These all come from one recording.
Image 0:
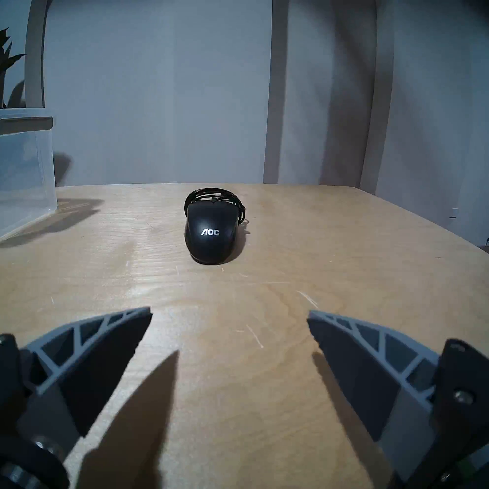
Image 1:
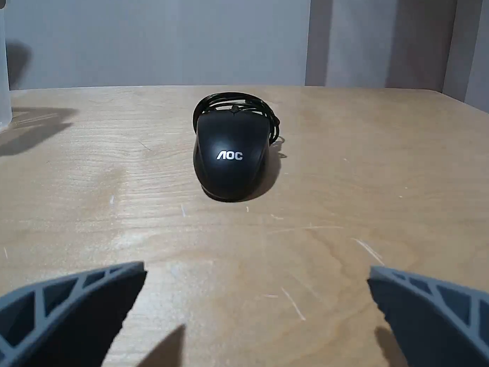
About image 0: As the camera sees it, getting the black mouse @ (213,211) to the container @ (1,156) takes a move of 26.5cm left, 7.2cm up and 0.9cm back.
